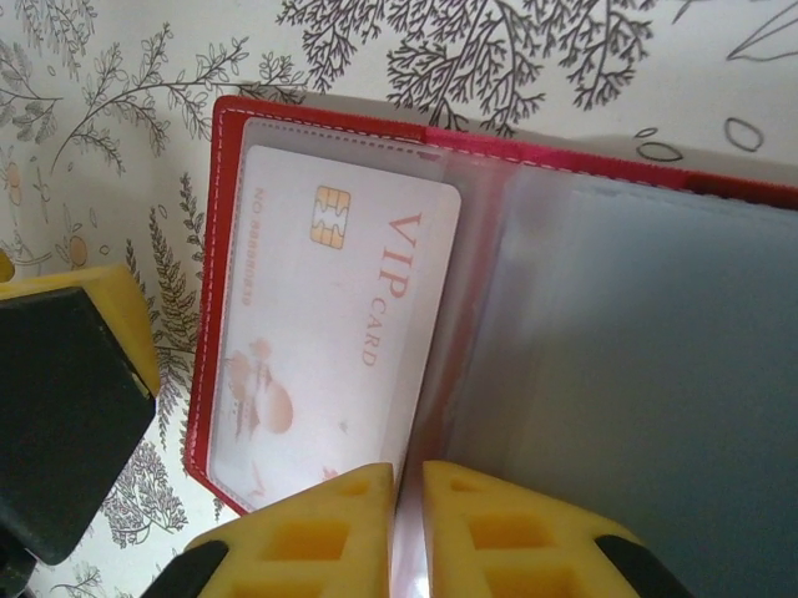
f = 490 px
What do the fingertips have to move, sideways, up/down and forward/back, to reach the credit card?
Answer: left by 1.7 cm / up by 1.7 cm / forward by 2.7 cm
What three-part shift, in the hand's frame, reaches the red card holder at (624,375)?
Options: left by 3.4 cm / down by 2.7 cm / back by 0.4 cm | right by 3.4 cm / down by 2.7 cm / back by 0.4 cm | left by 3.4 cm / up by 2.7 cm / back by 0.4 cm | right by 3.4 cm / up by 2.7 cm / back by 0.4 cm
Answer: right by 3.4 cm / up by 2.7 cm / back by 0.4 cm
